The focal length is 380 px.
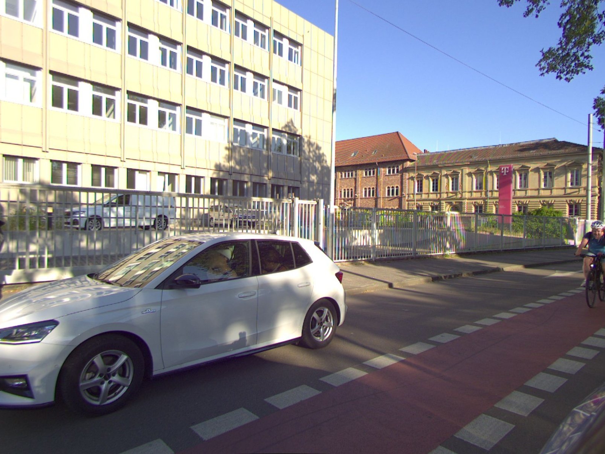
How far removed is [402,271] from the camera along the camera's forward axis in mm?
11500

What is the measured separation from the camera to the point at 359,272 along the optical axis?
1084 cm

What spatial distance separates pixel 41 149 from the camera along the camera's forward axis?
21896mm

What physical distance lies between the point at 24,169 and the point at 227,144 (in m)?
15.1

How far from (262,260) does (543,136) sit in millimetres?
61122

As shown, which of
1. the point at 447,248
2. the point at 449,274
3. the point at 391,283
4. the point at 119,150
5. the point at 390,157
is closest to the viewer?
the point at 391,283

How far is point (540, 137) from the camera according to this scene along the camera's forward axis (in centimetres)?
5384

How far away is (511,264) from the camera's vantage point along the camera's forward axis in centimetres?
1447

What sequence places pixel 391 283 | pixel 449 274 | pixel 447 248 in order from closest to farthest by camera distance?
pixel 391 283 → pixel 449 274 → pixel 447 248

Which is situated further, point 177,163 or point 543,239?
point 177,163

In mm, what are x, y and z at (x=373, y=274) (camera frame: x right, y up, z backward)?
(1991, -1278, -10709)

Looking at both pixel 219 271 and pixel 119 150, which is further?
pixel 119 150

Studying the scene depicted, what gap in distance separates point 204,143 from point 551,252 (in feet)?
81.3

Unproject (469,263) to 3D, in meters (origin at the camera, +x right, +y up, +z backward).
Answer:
(6.17, -1.29, -14.31)

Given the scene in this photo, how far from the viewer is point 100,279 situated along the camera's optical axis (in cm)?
384

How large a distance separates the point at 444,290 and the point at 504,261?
8241 mm

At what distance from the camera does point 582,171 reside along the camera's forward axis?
47593mm

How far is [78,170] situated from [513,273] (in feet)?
81.1

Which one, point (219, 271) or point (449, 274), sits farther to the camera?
point (449, 274)

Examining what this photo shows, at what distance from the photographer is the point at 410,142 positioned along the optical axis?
224ft

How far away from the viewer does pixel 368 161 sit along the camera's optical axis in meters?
67.1

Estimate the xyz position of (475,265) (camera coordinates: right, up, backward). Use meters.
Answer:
(6.11, -1.31, -13.69)

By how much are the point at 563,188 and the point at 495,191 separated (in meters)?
7.73
